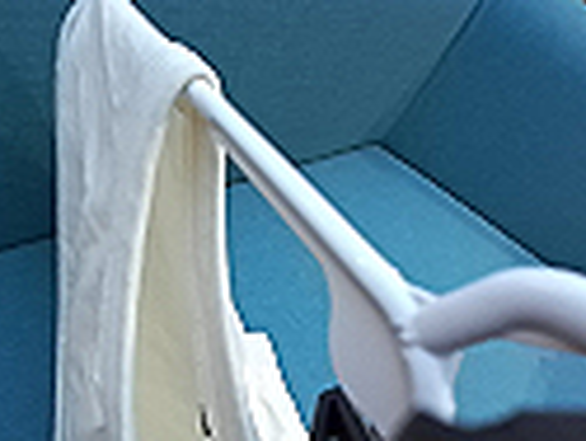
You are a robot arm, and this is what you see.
The camera is separated from pixel column 560, row 255 by 83.5 centimetres.
The distance of pixel column 419, row 175 from pixel column 302, row 321 is about 45.4 centimetres.
The camera sees pixel column 302, row 321 at a depth of 48.8 centimetres.
From the camera's viewpoint, the farther of pixel column 49, row 222 and pixel column 555, row 372 is pixel column 555, row 372.
The actual distance between pixel column 555, row 372 and pixel column 363, row 63 is close to 53.8 centimetres.
The z-distance from the camera to pixel column 583, row 82 is 67.6 centimetres.
Checking pixel column 419, row 175 against pixel column 363, row 63, the one with less depth is pixel column 363, row 63.
